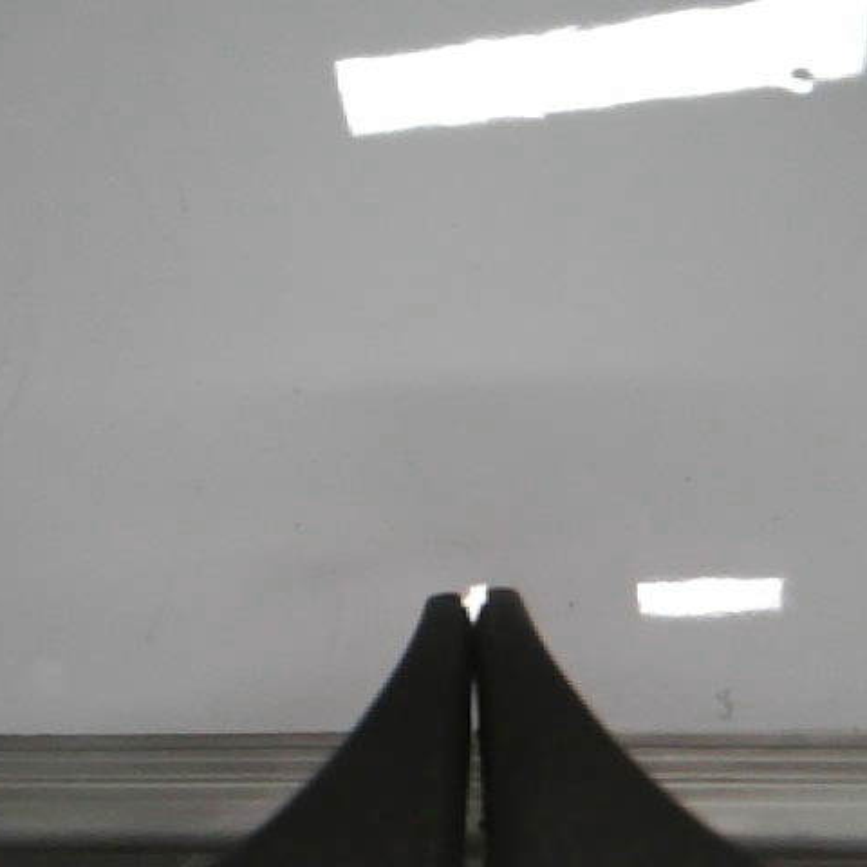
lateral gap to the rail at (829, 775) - 6 centimeters right
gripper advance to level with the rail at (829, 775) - 3 centimeters
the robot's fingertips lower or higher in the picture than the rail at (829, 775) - higher
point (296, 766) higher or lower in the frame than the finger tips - lower
